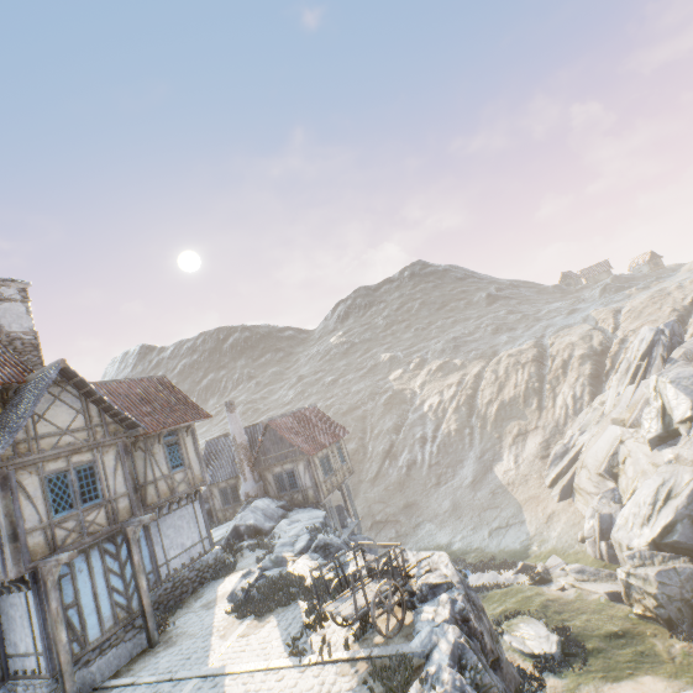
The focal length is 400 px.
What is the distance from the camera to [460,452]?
47.8 metres

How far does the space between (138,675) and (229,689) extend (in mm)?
4174

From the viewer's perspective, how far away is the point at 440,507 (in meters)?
41.6

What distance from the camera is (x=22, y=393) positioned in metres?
13.8

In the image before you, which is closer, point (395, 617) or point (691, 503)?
point (395, 617)

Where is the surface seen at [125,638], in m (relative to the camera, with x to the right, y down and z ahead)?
(-7.20, 9.51, 13.33)

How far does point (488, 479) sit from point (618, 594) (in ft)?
66.8

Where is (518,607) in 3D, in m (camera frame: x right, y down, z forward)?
(9.72, 14.69, 22.83)

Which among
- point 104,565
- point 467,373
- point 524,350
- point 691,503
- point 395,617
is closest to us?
point 395,617

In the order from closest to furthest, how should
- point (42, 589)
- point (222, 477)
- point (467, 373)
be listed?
point (42, 589) → point (222, 477) → point (467, 373)

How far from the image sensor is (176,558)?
17.4 meters

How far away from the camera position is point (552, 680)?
16682 mm

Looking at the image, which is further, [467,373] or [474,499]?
[467,373]

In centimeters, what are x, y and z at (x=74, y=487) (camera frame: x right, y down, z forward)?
(-893, 463, 1326)

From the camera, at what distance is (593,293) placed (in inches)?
3116

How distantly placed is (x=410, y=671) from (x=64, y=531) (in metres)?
11.0

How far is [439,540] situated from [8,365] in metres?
34.9

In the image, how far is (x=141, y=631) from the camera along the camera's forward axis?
13.8m

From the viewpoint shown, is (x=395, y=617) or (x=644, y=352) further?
(x=644, y=352)

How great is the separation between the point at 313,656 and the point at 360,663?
142cm

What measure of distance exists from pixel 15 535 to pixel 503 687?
13.5m

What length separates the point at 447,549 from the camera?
35.0 metres

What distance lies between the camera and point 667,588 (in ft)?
59.5
